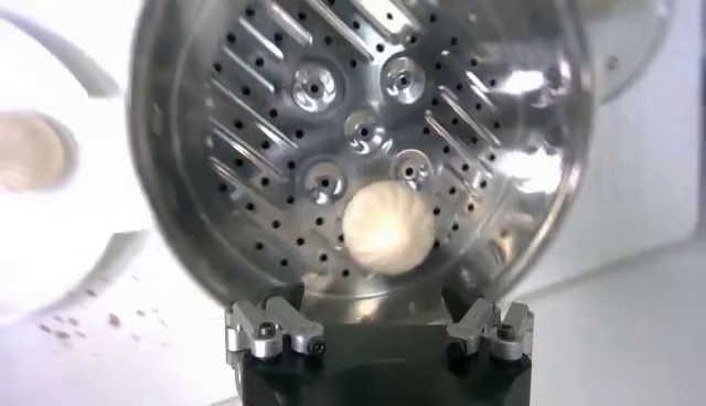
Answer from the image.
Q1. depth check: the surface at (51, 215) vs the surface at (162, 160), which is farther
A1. Looks like the surface at (51, 215).

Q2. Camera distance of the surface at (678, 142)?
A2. Its depth is about 53.7 cm.

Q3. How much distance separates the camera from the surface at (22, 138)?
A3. Depth: 35.9 cm.

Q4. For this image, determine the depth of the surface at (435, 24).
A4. 28.4 cm.

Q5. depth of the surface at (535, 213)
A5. Roughly 28.0 cm.

